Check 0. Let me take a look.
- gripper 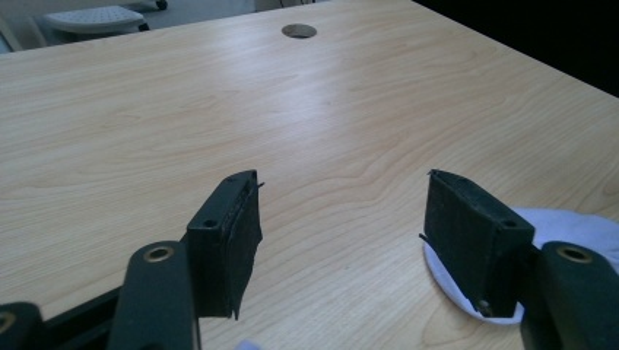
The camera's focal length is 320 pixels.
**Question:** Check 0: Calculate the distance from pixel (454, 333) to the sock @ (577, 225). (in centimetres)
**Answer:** 12.2 cm

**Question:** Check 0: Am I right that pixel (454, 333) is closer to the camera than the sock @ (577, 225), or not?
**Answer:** yes

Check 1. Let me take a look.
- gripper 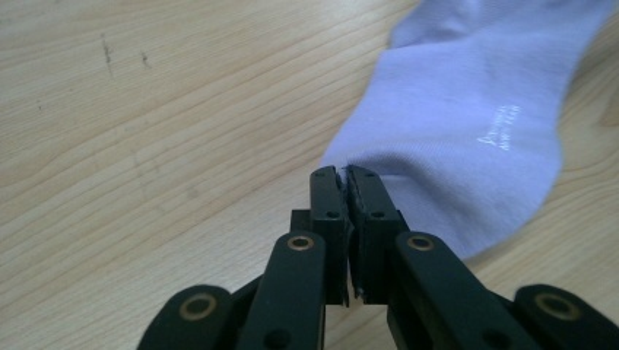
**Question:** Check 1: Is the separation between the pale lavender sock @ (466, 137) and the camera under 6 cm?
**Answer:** no

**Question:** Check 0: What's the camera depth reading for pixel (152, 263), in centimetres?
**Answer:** 6.3 cm

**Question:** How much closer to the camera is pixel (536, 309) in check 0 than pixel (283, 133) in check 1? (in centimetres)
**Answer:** 9.8 cm

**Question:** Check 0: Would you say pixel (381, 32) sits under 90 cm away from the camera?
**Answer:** yes

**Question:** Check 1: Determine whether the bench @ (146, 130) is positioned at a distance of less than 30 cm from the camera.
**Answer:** yes

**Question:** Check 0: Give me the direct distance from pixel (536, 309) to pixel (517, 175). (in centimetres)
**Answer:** 24.2 cm

